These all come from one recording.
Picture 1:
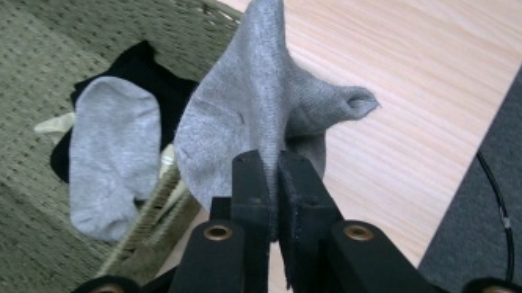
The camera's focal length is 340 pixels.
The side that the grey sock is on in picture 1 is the left.
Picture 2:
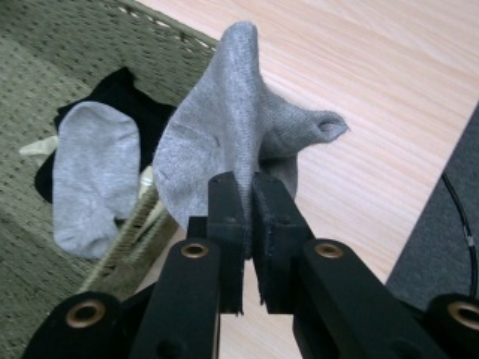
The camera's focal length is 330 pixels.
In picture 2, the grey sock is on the left.
